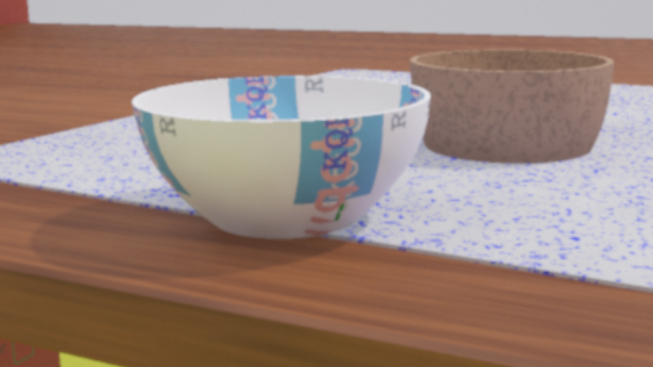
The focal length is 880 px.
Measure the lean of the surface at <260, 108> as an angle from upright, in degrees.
16°
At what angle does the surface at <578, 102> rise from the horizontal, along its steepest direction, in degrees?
85°
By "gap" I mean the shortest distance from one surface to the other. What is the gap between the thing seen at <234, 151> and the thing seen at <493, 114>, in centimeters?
6.0 cm
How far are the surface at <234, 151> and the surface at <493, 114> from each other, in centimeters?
16.3 cm
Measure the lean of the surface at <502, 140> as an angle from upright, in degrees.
16°
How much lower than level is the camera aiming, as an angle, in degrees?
14°
